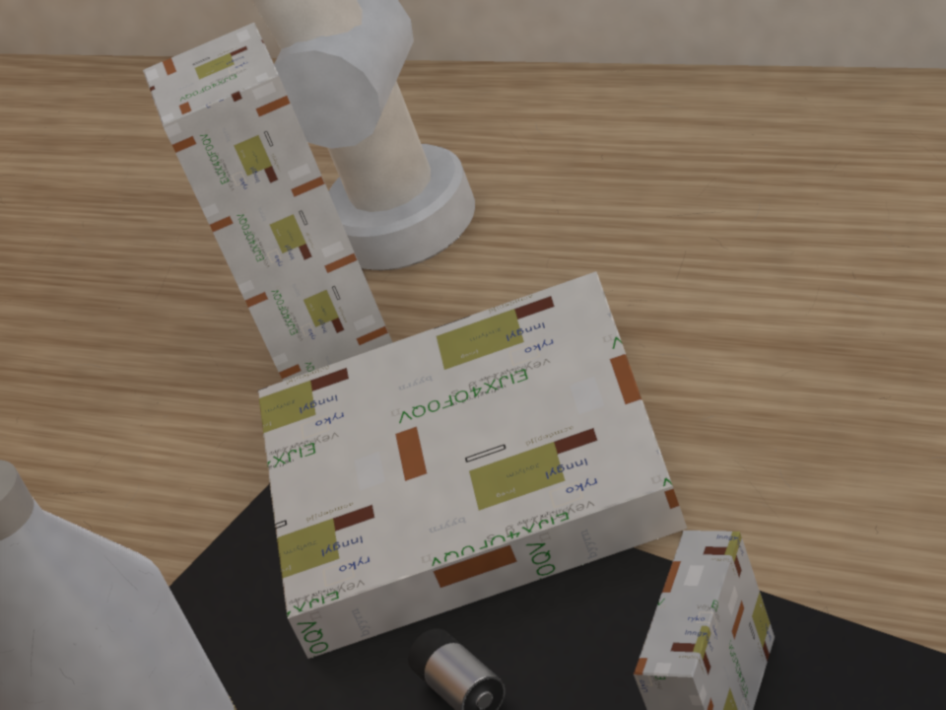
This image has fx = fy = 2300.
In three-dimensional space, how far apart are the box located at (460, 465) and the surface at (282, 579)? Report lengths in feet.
0.4 ft
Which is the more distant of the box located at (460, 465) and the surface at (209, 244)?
The surface at (209, 244)
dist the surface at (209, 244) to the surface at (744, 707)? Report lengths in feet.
2.0 ft
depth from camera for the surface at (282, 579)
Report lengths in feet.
4.1 ft
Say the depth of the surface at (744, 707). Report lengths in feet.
3.5 ft
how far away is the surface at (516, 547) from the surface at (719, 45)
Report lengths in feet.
1.5 ft
